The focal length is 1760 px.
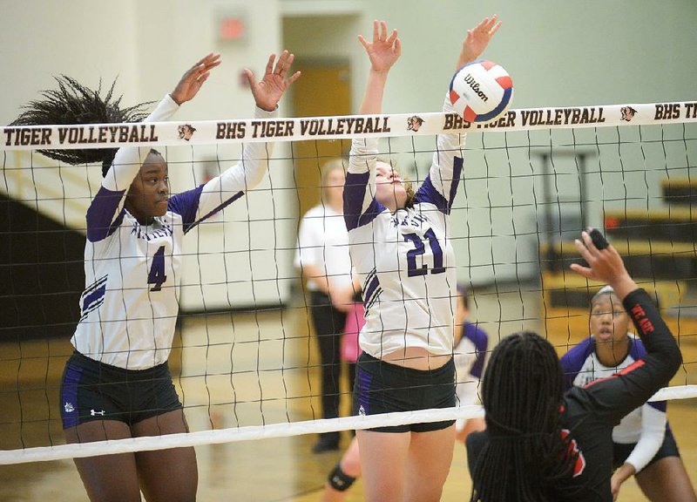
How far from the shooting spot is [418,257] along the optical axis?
744 cm

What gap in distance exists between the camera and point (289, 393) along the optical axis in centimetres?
1619

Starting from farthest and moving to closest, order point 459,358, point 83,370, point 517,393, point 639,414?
1. point 459,358
2. point 639,414
3. point 83,370
4. point 517,393

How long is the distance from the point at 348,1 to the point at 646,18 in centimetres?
421

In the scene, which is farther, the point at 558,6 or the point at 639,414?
the point at 558,6

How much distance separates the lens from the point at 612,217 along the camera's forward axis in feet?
70.0

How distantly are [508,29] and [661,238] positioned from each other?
460 cm

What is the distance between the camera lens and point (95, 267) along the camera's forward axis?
710cm

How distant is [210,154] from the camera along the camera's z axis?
2442cm

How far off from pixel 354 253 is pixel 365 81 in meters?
17.5

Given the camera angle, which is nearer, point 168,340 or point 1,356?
point 168,340

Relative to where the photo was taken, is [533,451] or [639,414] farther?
[639,414]

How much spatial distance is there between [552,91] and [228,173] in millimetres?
16775

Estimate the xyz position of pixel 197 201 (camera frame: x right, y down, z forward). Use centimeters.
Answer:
(-65, -21, 761)

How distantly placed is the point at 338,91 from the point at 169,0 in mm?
5641

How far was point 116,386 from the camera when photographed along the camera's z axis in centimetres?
700

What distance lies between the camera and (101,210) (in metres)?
6.79

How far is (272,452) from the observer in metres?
13.0

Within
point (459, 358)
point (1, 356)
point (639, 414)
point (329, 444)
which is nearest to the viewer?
point (639, 414)

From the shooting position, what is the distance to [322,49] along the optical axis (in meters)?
27.9

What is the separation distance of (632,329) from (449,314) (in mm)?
8424

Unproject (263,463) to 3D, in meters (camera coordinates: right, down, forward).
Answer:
(-0.60, 1.51, 12.48)

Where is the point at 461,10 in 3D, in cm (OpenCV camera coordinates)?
(156, -332, 2431)
